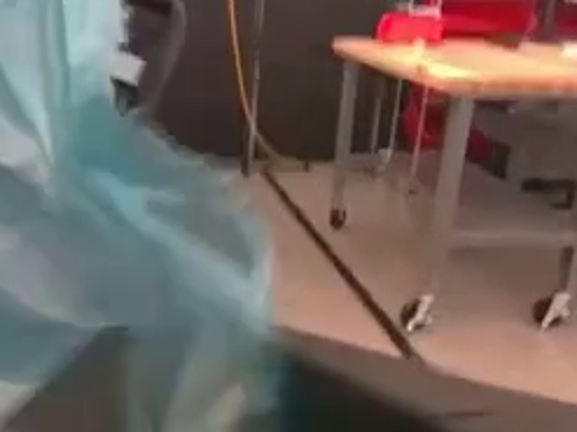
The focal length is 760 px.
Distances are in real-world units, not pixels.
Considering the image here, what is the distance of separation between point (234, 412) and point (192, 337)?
1.1 cm

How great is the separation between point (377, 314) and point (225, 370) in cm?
321.0

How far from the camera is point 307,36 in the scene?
4841 millimetres

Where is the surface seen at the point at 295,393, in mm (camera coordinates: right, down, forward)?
(0, 21, 94)

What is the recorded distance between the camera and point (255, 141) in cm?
493.6

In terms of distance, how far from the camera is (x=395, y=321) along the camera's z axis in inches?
127.60

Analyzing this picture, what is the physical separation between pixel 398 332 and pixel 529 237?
0.625m

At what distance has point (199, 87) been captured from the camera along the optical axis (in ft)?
15.675

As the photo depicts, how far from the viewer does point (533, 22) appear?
15.023 feet

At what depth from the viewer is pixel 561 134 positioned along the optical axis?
3.556 metres

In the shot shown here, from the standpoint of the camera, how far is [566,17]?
4.531 meters

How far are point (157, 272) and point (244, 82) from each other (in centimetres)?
481.7

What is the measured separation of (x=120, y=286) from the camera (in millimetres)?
103

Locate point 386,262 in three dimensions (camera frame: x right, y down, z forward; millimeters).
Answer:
(434, 221, 3756)

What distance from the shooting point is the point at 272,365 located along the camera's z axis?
3.90 inches

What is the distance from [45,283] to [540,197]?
12.219 ft

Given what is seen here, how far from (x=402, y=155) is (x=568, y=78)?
5.296ft

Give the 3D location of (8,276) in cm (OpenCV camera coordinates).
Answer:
(-4.0, 0.9, 10.3)
